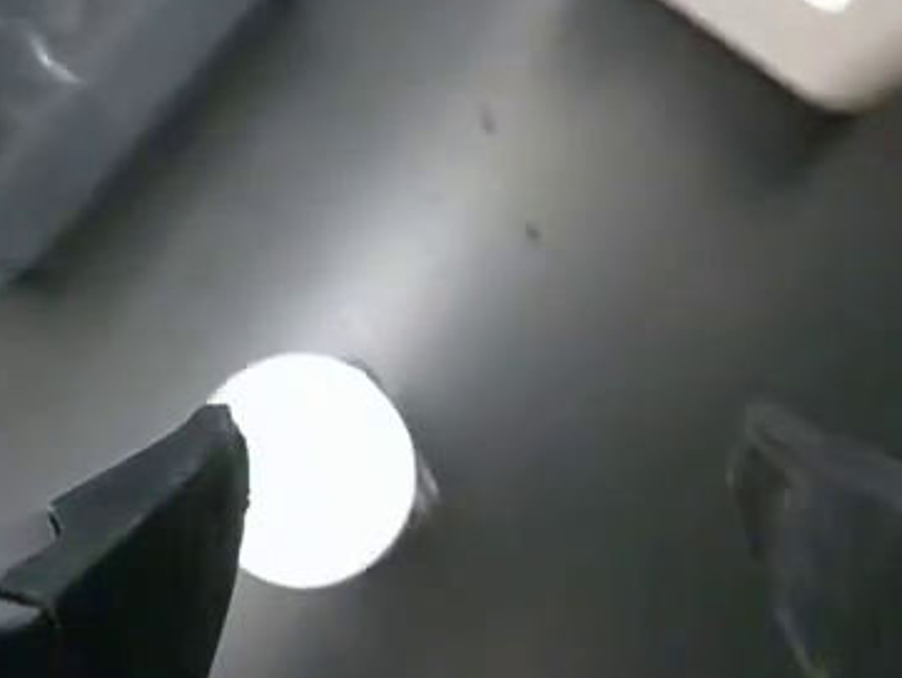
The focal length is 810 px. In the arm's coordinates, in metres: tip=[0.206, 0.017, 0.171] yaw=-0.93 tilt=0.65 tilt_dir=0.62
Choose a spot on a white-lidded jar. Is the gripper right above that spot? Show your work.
White-lidded jar: pixel (315, 469)
Where the gripper would land: (439, 512)
Error right in the picture ≈ -0.029 m
Error up in the picture ≈ 0.002 m
Picture right, in the arm's axes = (cos(yaw), sin(yaw)) = (cos(-0.93), sin(-0.93)) = (0.598, -0.802)
Picture up, in the arm's axes = (-sin(yaw), cos(yaw)) = (0.802, 0.598)
Move = error right · picture right + error up · picture up = -0.029 · (0.598, -0.802) + 0.002 · (0.802, 0.598) = (-0.016, 0.024) m
Goal = tip + move = (0.206, 0.017) + (-0.016, 0.024) = (0.190, 0.041) m
Length of the move = √((-0.016)² + 0.024²) = 0.029 m
Lined up (within 0.02 m)? 0.029 ≥ 0.02, so no
